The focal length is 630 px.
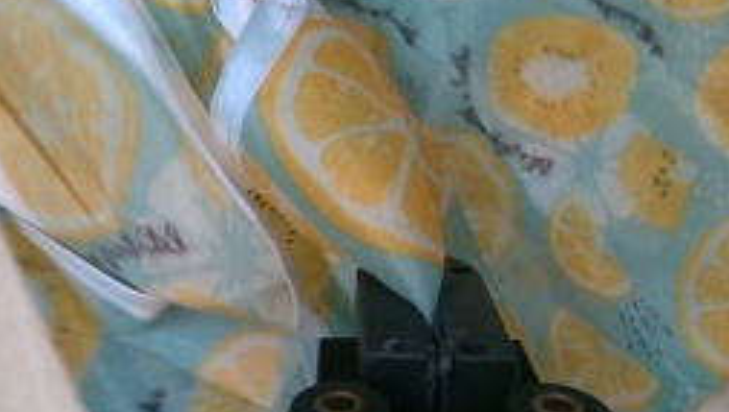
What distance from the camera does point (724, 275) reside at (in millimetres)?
186

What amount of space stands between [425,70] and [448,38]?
0.01m

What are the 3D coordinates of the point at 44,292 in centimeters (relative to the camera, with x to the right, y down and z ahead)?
(-10.6, 2.9, 20.3)

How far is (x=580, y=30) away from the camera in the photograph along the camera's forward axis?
0.22 m

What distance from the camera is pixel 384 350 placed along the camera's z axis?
0.08m

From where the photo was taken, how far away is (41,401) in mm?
189

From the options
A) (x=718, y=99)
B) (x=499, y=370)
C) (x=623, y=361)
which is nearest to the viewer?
(x=499, y=370)

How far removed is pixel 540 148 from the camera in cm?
20.8

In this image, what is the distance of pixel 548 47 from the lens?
22.3 centimetres

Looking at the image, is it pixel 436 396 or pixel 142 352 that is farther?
pixel 142 352

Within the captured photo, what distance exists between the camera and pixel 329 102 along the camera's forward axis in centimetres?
10.2

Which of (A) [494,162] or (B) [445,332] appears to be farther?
(A) [494,162]

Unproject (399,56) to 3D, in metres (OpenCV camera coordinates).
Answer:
(0.012, -0.052, 0.226)

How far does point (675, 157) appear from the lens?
0.20 meters

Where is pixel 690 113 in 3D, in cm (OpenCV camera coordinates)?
(10.6, -3.0, 20.9)

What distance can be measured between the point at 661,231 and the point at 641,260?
1.2 centimetres

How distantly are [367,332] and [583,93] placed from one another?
0.531ft

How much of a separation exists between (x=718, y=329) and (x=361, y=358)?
0.14 m

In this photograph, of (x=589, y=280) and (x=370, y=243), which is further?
(x=589, y=280)

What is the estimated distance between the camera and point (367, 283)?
0.311 feet

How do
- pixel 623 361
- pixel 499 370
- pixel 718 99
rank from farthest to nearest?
pixel 718 99 > pixel 623 361 > pixel 499 370

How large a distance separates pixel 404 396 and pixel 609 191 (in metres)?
0.15

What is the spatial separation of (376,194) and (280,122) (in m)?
0.02
